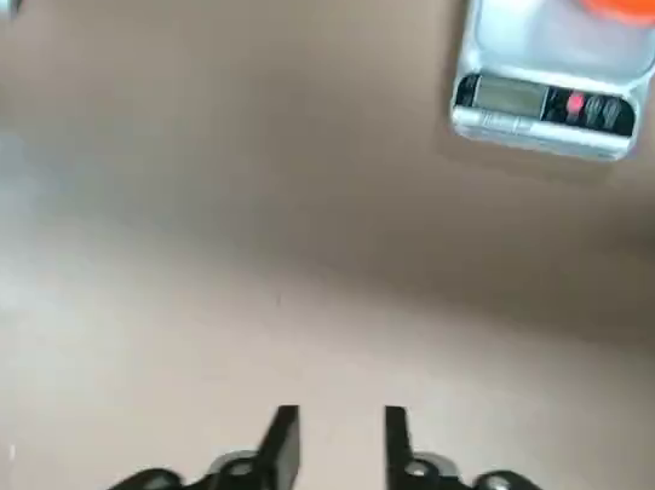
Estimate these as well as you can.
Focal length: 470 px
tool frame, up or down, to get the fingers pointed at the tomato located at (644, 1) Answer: Up
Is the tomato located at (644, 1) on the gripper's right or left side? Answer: Right
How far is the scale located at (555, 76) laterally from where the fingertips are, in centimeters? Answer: Right by 14.6 cm
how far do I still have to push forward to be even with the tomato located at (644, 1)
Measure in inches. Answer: Approx. 6.7 in
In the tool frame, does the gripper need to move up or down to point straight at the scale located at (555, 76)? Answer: Up
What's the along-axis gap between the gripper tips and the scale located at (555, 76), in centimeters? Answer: Approx. 22.4 cm
